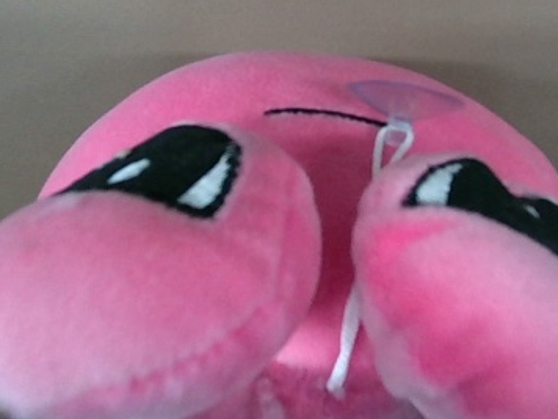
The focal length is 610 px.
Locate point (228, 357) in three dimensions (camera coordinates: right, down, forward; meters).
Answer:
(-0.007, 0.019, 0.083)

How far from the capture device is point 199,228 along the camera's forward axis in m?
0.09

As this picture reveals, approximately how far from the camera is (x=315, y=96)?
149 mm

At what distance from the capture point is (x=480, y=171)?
9.7 centimetres

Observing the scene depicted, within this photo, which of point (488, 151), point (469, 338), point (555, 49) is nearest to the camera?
point (469, 338)

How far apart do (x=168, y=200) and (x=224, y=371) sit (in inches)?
0.96

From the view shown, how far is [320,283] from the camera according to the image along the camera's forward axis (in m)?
0.12

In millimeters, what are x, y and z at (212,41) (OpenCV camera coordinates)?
(-27, -68, 242)

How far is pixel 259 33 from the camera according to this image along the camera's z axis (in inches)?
9.35

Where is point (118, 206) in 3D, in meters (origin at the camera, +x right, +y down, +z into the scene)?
(-0.022, -0.001, 0.087)

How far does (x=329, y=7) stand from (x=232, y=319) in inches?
6.95

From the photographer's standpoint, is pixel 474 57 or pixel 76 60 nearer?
pixel 474 57

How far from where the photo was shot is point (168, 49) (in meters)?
0.24

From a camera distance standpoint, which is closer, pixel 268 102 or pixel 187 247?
pixel 187 247

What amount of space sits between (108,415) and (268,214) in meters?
0.03

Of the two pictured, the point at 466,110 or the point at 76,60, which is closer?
the point at 466,110

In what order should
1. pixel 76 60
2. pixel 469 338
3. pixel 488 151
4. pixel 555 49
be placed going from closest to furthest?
pixel 469 338 < pixel 488 151 < pixel 555 49 < pixel 76 60

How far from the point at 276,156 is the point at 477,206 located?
1.34 inches

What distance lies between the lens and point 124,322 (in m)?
0.08

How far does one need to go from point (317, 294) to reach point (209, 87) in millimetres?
59

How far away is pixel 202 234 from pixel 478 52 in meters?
0.18

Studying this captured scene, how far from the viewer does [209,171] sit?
9.4cm

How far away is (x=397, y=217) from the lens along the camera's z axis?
0.287ft
